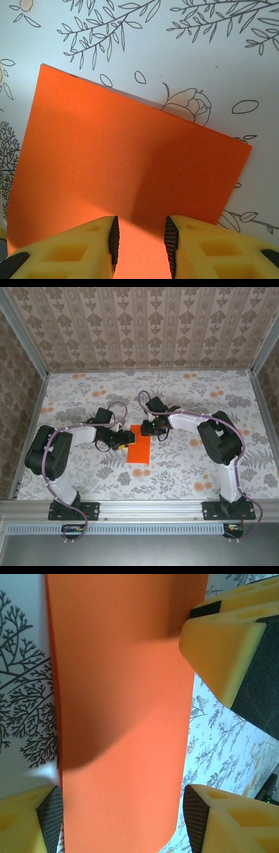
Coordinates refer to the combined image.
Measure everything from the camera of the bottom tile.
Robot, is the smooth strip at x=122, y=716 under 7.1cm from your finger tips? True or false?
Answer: True.
